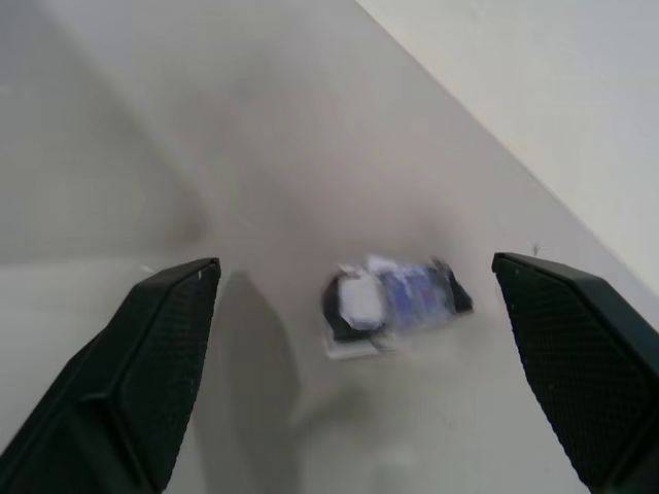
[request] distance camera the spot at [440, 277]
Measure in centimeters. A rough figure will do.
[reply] I'd estimate 13 cm.
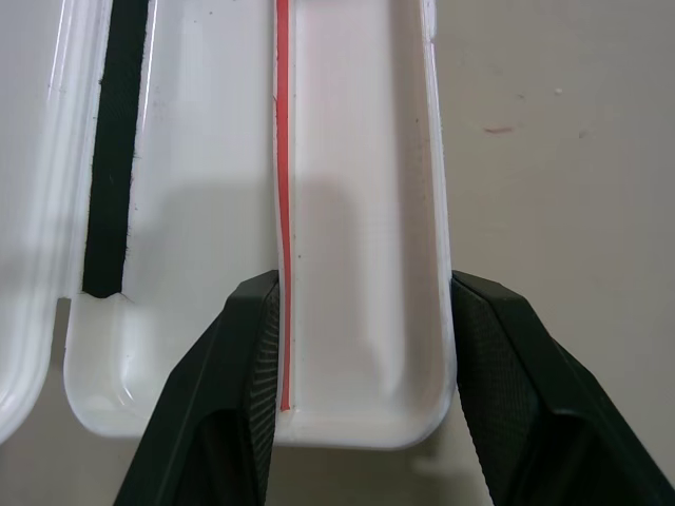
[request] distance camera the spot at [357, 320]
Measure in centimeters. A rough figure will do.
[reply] I'd estimate 11 cm.
